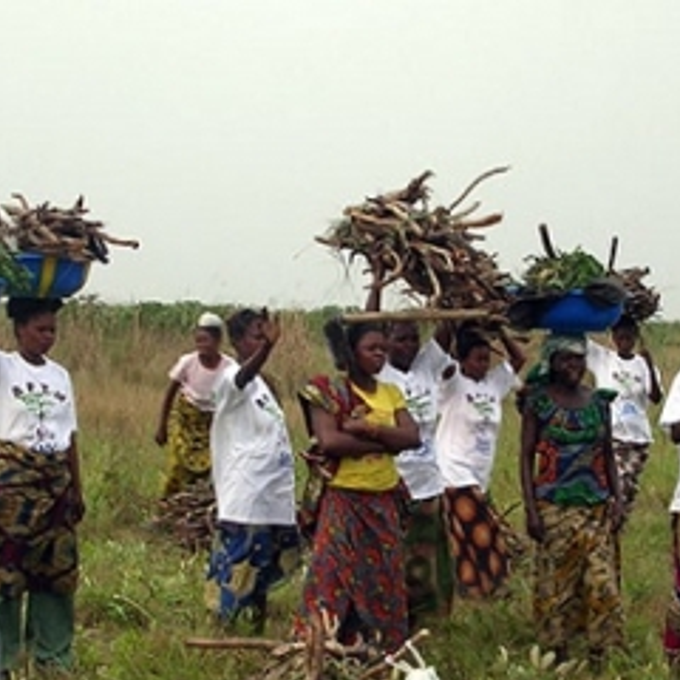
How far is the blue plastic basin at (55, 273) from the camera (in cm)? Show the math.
Edges: (15, 259), (90, 266)
Real size ≈ 30.1 cm
Size in the image = √((90 - 15)² + (266 - 259)²) = 75 px
Focal length ≈ 1400 px
Depth = focal length · real size / size in the image = 1400 · 30.1 / 75 = 561.9 cm
